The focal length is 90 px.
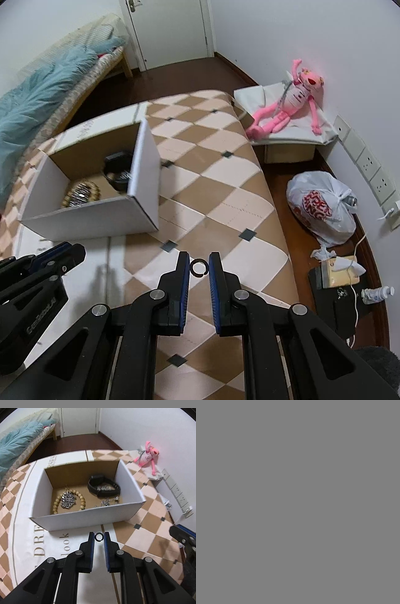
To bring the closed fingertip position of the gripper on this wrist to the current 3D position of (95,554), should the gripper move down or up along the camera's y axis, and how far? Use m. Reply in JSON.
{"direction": "down", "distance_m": 0.047}

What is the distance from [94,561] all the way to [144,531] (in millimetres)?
123

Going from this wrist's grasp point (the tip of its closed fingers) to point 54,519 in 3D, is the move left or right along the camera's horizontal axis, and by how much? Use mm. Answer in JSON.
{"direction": "left", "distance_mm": 63}

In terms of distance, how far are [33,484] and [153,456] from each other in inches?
33.99

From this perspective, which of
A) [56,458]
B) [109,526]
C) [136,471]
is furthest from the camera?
[56,458]

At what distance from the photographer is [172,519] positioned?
0.609 meters

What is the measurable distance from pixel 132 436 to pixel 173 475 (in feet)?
2.333

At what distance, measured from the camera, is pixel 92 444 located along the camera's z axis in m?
1.388

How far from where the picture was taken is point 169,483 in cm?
59.1

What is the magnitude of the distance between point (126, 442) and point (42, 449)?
1544 millimetres

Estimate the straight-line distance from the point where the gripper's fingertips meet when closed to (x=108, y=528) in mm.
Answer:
55

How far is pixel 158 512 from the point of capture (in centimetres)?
20.7

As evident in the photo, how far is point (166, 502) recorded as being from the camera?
1.852 feet

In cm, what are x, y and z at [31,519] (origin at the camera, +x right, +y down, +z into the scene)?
(-10.1, 1.9, 11.2)

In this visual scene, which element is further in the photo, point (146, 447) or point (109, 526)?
point (146, 447)

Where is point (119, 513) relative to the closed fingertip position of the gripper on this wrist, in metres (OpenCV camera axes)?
(0.036, -0.029, 0.022)

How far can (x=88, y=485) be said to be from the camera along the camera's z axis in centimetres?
20.5

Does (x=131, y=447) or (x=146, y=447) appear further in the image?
(x=131, y=447)

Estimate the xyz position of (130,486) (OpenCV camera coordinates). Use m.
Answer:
(0.062, -0.039, 0.168)

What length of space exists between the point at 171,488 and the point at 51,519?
2.717 feet

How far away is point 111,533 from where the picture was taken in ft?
0.575

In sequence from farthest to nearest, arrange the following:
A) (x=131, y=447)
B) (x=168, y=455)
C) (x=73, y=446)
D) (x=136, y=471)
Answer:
(x=73, y=446), (x=131, y=447), (x=168, y=455), (x=136, y=471)

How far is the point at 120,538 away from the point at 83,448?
1.512 meters

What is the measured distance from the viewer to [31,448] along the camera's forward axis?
51.9 centimetres

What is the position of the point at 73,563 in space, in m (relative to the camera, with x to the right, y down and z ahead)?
(-0.019, 0.043, 0.059)

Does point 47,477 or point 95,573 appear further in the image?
point 47,477

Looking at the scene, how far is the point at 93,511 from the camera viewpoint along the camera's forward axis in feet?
0.416
